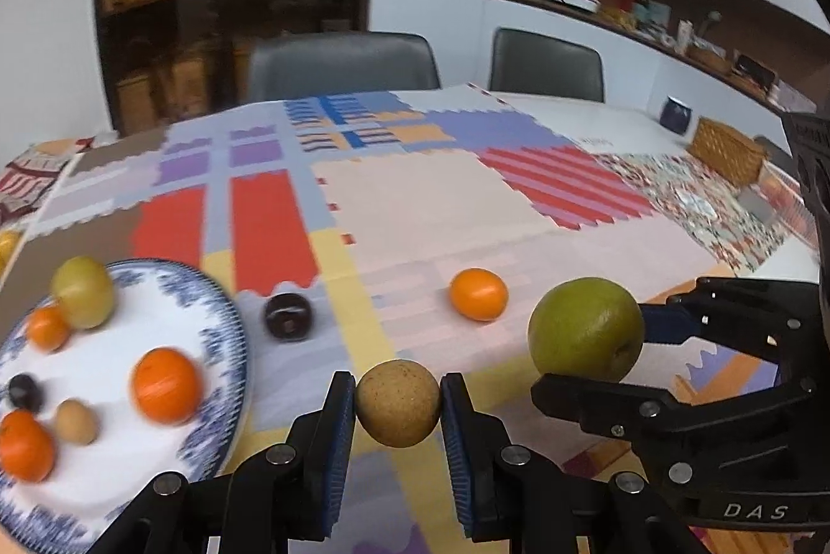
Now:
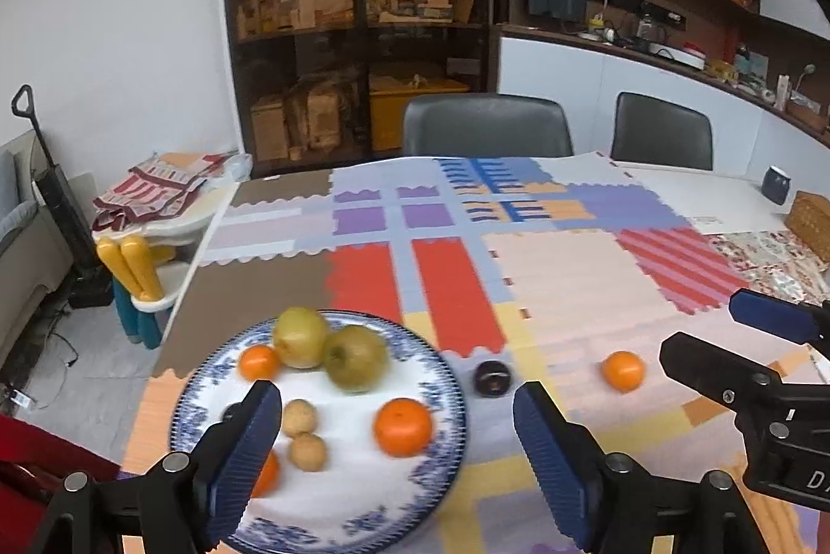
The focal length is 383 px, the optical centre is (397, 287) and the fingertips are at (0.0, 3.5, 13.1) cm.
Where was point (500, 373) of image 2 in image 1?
[293, 307]
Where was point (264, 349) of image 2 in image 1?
[46, 311]
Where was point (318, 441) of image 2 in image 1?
[83, 409]
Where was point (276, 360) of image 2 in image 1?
[57, 321]
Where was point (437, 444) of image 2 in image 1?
[211, 406]
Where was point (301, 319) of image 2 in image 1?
[76, 271]
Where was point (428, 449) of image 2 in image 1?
[201, 412]
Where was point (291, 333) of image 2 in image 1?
[66, 289]
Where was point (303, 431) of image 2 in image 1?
[71, 399]
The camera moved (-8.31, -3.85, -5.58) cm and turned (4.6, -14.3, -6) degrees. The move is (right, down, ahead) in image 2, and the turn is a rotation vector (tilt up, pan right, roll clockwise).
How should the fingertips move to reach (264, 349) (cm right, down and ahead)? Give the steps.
In image 1: (46, 311)
Lens distortion: too large to triangulate
Estimated depth ≈ 28.3 cm
Right of the camera ≈ -10.3 cm
Down from the camera ≈ 4.8 cm
Offset = (right, down, depth) − fingertips = (-10.3, 4.8, 28.3) − (0.0, 3.5, 13.1) = (-10.3, 1.3, 15.2) cm
Would the fingertips close on that exact spot? no
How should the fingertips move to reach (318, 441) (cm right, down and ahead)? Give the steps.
In image 1: (83, 409)
Lens distortion: too large to triangulate
Estimated depth ≈ 23.2 cm
Right of the camera ≈ -5.1 cm
Down from the camera ≈ 10.0 cm
Offset = (right, down, depth) − fingertips = (-5.1, 10.0, 23.2) − (0.0, 3.5, 13.1) = (-5.1, 6.5, 10.1) cm
Would the fingertips close on that exact spot? no
